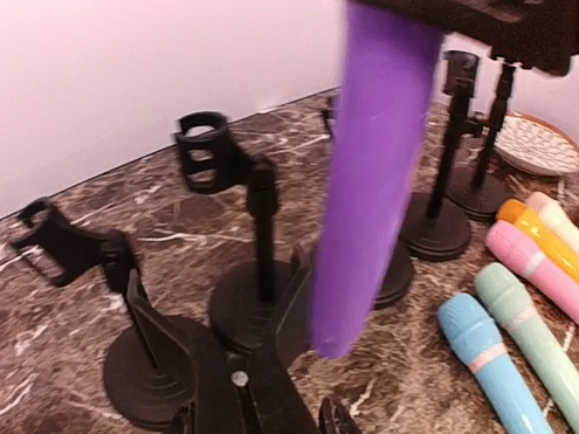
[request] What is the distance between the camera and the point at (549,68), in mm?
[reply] 88 mm
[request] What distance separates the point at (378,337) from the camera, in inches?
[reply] 14.0 in
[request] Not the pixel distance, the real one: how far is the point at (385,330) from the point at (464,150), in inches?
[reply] 15.5 in
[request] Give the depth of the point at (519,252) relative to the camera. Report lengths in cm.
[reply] 39.3 cm
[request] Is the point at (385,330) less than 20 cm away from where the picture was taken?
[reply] nope
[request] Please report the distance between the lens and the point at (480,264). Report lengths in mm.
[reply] 428 mm
